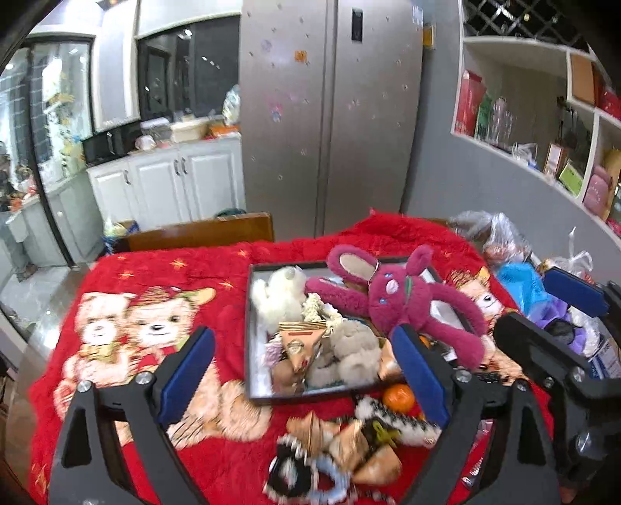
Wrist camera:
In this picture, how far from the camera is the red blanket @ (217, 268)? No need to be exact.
~42 cm
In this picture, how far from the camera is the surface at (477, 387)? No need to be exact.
~6 cm
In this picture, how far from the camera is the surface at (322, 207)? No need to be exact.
~131 cm
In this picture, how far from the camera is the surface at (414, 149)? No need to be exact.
~117 cm
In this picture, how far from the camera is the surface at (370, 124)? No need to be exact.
~102 cm
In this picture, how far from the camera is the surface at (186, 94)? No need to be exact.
~146 cm
